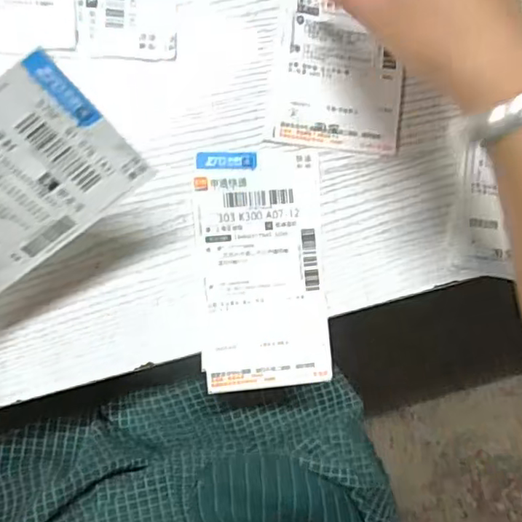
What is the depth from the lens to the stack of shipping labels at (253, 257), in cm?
35.1
